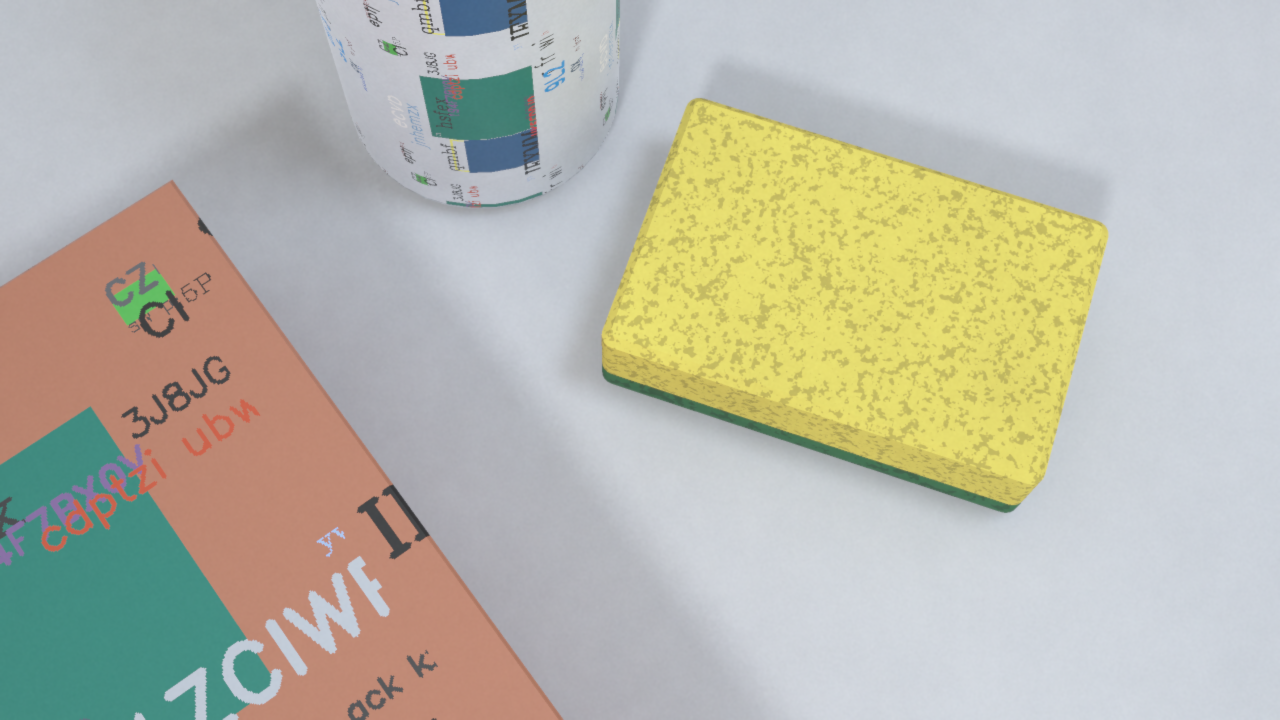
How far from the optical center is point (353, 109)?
1.245 feet

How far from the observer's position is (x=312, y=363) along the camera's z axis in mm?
384

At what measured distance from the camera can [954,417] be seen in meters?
0.35

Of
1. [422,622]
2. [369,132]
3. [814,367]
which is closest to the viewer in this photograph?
[422,622]

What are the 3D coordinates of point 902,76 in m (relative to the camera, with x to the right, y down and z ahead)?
(0.066, -0.071, 0.412)

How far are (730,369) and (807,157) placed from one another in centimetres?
5.4

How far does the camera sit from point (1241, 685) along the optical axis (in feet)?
1.19

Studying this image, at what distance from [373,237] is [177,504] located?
0.10 meters

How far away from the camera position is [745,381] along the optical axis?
1.167ft

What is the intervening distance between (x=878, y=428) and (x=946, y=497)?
3.3 cm

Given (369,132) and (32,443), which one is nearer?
(32,443)

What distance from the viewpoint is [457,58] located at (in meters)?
0.33

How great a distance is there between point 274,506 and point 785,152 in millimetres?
140

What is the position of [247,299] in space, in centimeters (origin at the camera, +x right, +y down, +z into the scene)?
(-7.8, -1.2, 32.9)

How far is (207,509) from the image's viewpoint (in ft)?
1.03

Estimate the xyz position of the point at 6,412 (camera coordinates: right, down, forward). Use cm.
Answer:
(-12.3, 1.0, 32.0)

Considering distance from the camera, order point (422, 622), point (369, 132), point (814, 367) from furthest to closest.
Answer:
point (369, 132) → point (814, 367) → point (422, 622)

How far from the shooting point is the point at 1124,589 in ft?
1.21

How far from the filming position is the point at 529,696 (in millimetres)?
304

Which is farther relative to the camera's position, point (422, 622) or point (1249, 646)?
point (1249, 646)

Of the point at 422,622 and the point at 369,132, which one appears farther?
the point at 369,132

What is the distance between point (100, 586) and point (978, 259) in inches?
7.73
